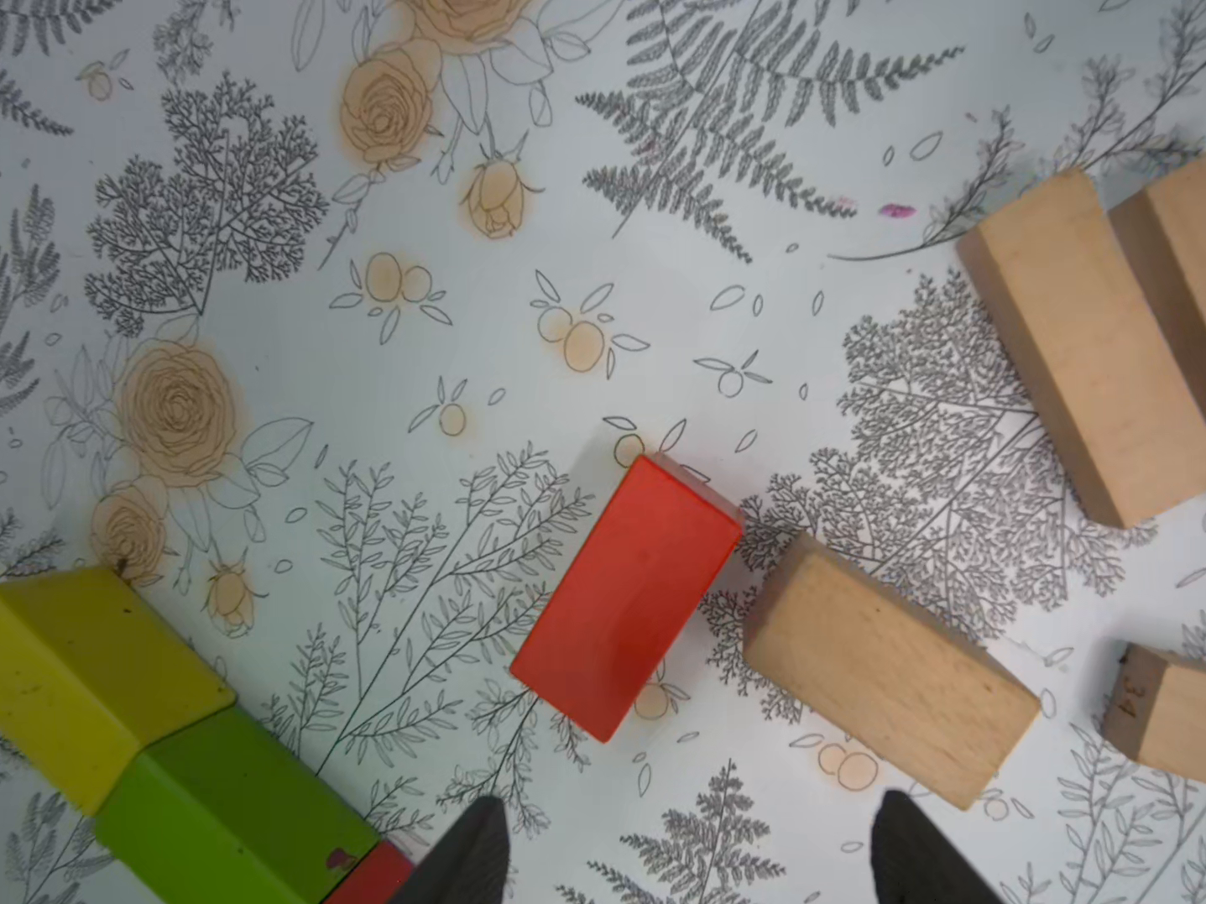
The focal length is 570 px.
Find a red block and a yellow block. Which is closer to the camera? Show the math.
Red block: pixel (659, 546), depth ≈ 12.9 cm
Yellow block: pixel (65, 658), depth ≈ 15.0 cm
Depths: 12.9 < 15.0
Closer: red block
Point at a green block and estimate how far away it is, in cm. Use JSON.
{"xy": [233, 833], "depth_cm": 14.8}
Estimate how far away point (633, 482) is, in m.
0.13
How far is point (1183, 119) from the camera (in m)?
0.13
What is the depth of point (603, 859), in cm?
16.8
